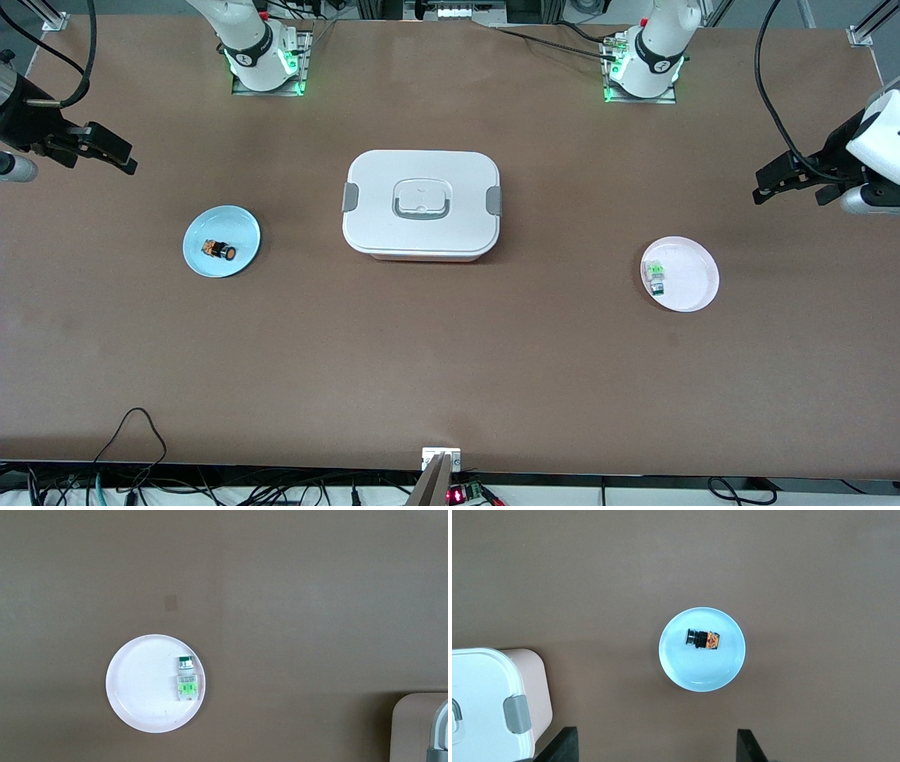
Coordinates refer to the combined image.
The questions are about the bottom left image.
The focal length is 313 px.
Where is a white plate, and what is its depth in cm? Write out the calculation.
Pixel: (143, 697)
Edges: (105, 683), (205, 683)
Apparent span = 205 − 105 = 100 px
Real span ≈ 18.6 cm
Distance = focal length × real span ÷ apparent span = 313 × 18.6 ÷ 100 = 58.2 cm
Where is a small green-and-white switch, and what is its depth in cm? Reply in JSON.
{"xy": [186, 681], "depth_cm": 57.2}
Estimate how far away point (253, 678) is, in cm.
60.2
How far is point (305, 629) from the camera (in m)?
0.598
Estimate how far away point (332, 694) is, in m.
0.608
